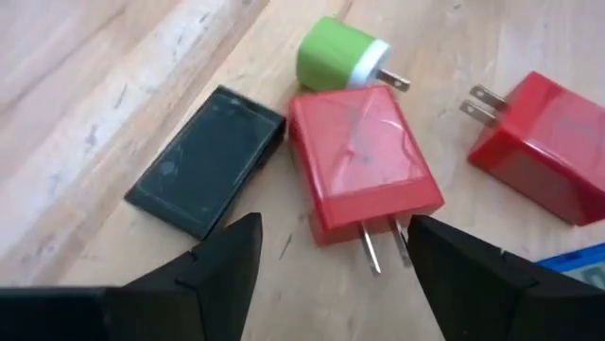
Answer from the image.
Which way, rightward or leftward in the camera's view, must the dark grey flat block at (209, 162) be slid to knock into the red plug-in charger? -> Rightward
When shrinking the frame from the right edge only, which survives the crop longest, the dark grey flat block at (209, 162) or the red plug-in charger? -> The dark grey flat block
